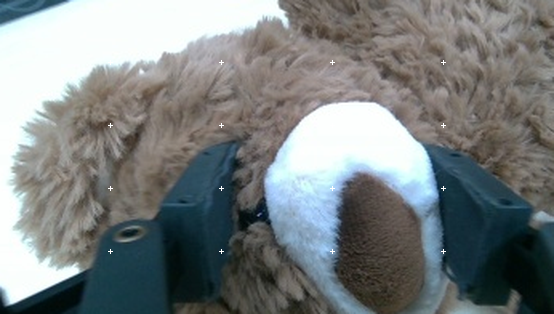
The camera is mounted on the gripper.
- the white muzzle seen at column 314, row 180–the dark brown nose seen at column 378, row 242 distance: 0.9 inches
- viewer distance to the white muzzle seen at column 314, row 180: 3.6 inches
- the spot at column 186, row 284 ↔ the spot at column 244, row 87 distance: 2.7 inches
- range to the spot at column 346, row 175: 3.6 inches
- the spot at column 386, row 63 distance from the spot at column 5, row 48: 12.6 inches
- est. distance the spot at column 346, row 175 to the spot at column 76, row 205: 3.5 inches
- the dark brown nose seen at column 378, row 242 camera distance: 3.0 inches
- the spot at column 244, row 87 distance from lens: 4.6 inches
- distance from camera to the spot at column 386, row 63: 5.2 inches
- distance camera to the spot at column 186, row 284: 2.8 inches
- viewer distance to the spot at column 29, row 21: 12.7 inches
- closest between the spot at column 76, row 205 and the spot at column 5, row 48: the spot at column 76, row 205
